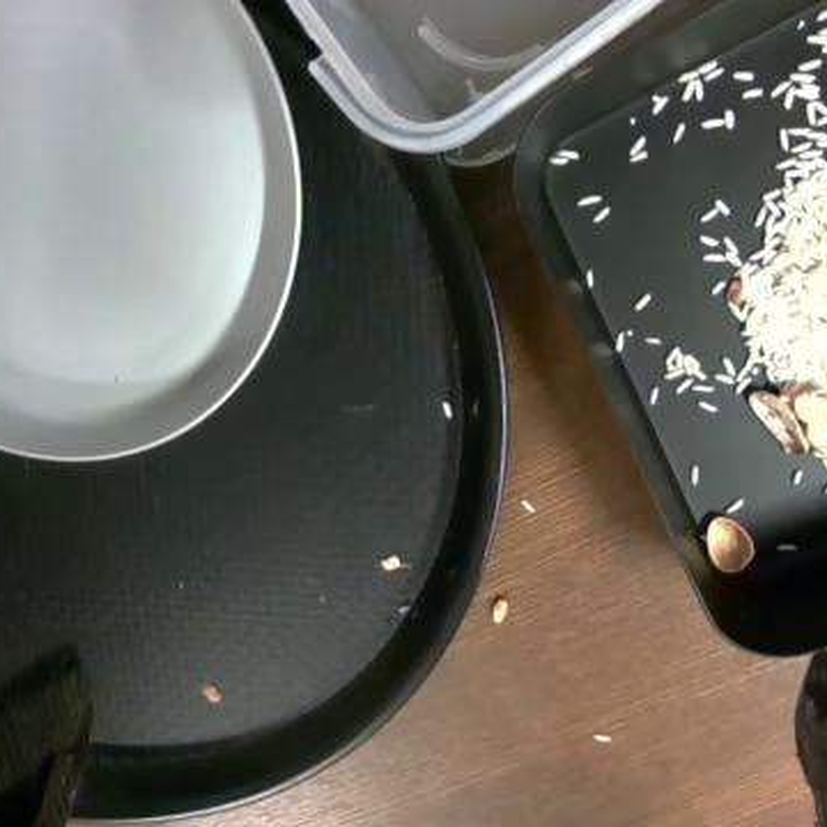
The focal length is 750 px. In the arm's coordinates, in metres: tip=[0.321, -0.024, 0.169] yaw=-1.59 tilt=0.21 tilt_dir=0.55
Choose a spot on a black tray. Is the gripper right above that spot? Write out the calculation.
Black tray: pixel (821, 593)
Where the gripper would land: (497, 394)
Gap right in the image ≈ 0.112 m
Gap up in the image ≈ -0.066 m
Image right, in the arm's axes = (cos(yaw), sin(yaw)) = (cos(-1.59), sin(-1.59)) = (-0.019, -1.000)
Image up, in the arm's axes = (-sin(yaw), cos(yaw)) = (1.000, -0.019)
Move = gap right × image right + gap up × image up = 0.112 × (-0.019, -1.000) + (-0.066) × (1.000, -0.019) = (-0.068, -0.111) m
Goal = tip + move = (0.321, -0.024) + (-0.068, -0.111) = (0.253, -0.135) m
Distance to move = √((-0.068)² + (-0.111)²) = 0.130 m
Lined up (within 0.02 m)? 0.130 ≥ 0.02, so no
